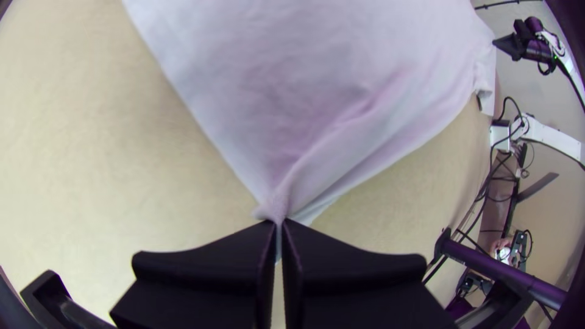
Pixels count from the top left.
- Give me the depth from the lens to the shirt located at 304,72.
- 0.138m.
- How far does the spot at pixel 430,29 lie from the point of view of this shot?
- 0.173m.
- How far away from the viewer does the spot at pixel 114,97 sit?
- 0.099m.
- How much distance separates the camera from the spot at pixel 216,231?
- 0.133m.
